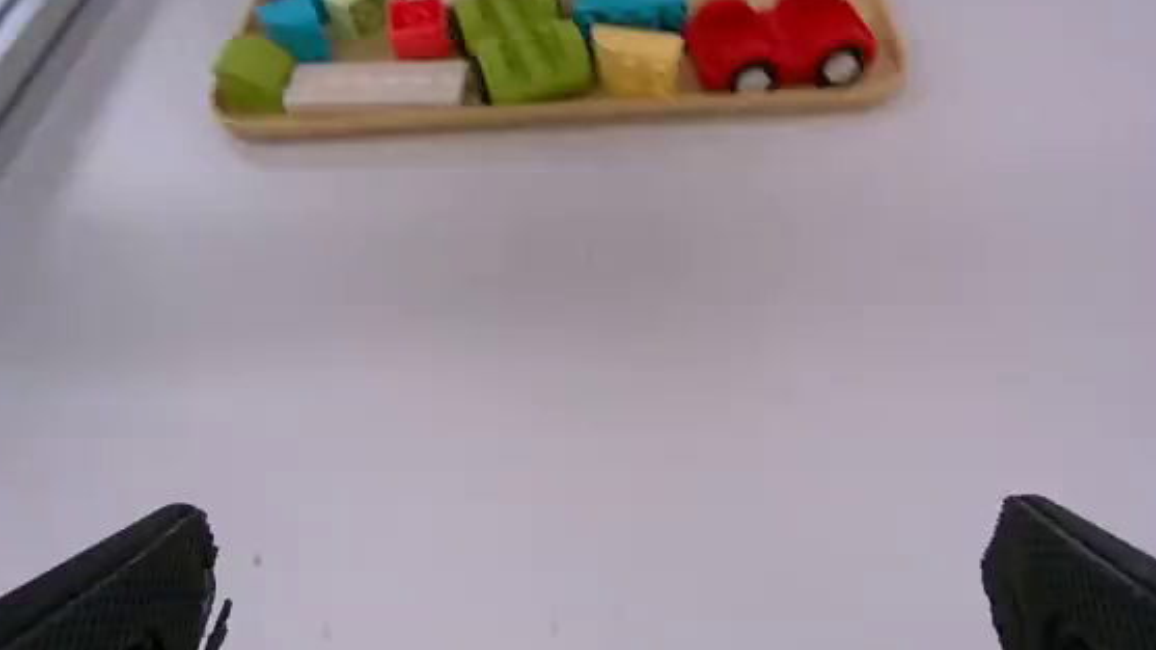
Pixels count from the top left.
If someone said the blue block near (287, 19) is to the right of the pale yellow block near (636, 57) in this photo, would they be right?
No.

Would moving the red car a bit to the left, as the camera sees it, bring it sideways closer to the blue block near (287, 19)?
Yes.

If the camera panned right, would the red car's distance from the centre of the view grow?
No.

